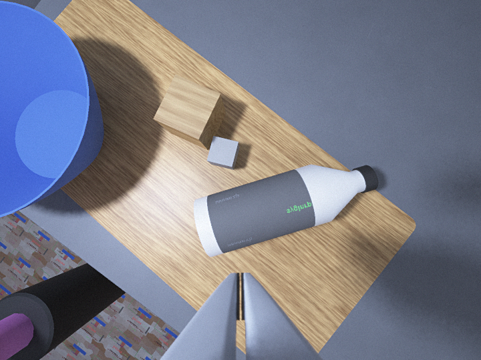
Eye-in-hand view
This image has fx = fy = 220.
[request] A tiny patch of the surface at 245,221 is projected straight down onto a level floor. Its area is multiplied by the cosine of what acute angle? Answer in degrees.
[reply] 6 degrees
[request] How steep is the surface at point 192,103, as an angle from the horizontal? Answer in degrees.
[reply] 0 degrees
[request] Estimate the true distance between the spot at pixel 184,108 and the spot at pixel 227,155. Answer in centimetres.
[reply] 7.2 centimeters
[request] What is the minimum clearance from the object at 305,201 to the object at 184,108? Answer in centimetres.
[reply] 6.1 centimeters
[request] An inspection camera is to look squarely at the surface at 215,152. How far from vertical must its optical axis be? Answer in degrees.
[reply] 0 degrees
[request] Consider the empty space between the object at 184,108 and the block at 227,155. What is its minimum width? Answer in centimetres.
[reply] 0.6 centimeters
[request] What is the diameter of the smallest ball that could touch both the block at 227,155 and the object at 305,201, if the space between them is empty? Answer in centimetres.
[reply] 2.5 centimeters
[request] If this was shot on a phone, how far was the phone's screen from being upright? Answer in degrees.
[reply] 85 degrees
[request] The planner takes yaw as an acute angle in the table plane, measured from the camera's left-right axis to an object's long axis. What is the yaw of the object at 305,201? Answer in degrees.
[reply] 17 degrees
